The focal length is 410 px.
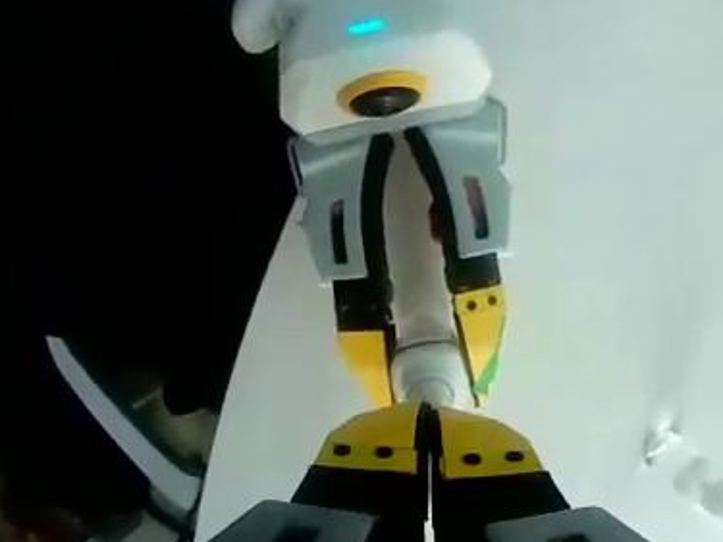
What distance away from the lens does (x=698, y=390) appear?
0.699 feet

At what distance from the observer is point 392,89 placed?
0.107m

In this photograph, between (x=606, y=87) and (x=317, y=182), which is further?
(x=606, y=87)

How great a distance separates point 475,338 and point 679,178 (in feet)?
0.618

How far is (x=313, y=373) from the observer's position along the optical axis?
247mm

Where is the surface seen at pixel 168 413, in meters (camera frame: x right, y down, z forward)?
(-0.183, 0.135, 0.335)

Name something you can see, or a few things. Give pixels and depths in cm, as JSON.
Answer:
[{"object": "table", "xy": [716, 220], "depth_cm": 20.3}]

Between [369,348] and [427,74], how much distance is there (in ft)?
0.356

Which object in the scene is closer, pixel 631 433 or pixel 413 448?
pixel 413 448

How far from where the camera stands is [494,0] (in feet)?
0.695

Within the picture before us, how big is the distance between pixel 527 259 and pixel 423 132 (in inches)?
4.34

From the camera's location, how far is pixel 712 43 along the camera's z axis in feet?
0.617

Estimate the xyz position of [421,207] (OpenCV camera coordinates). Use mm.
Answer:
(34, -36, 227)

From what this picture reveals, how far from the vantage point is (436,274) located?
23.0 centimetres

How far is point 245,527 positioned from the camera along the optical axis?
60 mm

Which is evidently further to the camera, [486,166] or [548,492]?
[486,166]

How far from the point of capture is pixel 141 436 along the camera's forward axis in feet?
1.125

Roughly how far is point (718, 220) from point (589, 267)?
11.3cm
